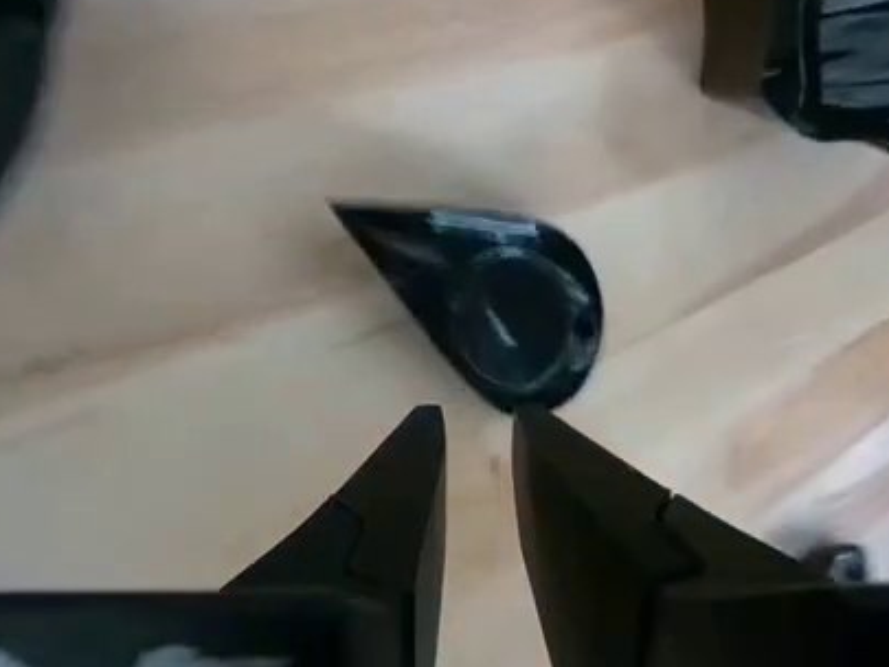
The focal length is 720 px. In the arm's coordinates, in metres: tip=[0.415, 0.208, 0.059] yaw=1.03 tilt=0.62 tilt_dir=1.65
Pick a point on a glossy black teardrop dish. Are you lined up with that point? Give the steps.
Glossy black teardrop dish: at (490, 275)
Going straight down, the gripper lands at: (313, 398)
Error right in the image ≈ 0.041 m
Error up in the image ≈ 0.031 m
Image right, in the arm's axes = (cos(yaw), sin(yaw)) = (cos(1.03), sin(1.03)) = (0.515, 0.857)
Image up, in the arm's axes = (-sin(yaw), cos(yaw)) = (-0.857, 0.515)
Move = error right × image right + error up × image up = 0.041 × (0.515, 0.857) + 0.031 × (-0.857, 0.515) = (-0.005, 0.051) m
Goal = tip + move = (0.415, 0.208) + (-0.005, 0.051) = (0.410, 0.259) m
Distance to move = √((-0.005)² + 0.051²) = 0.051 m
Lined up (within 0.02 m)? 0.051 ≥ 0.02, so no
